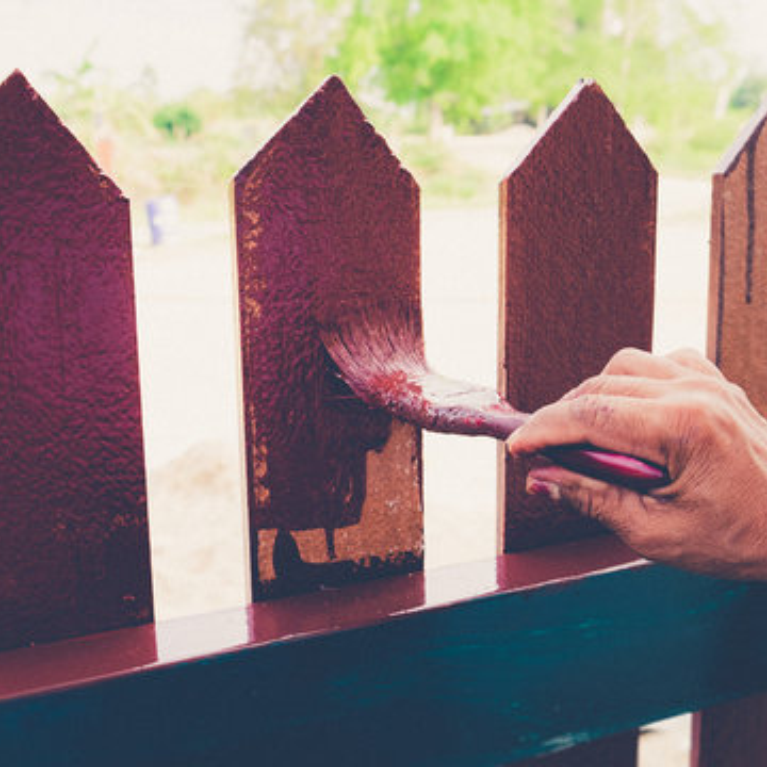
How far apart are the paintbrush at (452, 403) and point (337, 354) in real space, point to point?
9.3 cm
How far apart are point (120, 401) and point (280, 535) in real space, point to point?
10.9 cm
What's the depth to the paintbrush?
68.3 cm
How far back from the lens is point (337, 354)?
75.4 cm
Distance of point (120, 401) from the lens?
72.7 cm
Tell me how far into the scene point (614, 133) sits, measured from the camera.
82.2 cm
